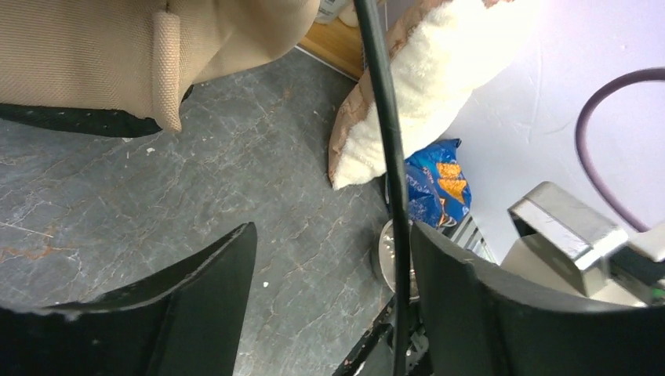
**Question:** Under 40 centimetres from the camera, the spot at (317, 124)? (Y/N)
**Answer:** N

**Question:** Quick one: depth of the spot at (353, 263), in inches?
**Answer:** Estimated at 20.3 inches.

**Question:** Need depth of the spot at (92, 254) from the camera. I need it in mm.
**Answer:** 310 millimetres.

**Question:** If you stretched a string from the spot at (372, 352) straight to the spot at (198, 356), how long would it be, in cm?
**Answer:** About 45.2 centimetres, straight-line.

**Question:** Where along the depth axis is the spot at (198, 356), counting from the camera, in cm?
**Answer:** Roughly 8.7 centimetres from the viewpoint.

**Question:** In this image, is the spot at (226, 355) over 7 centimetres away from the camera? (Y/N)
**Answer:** Y

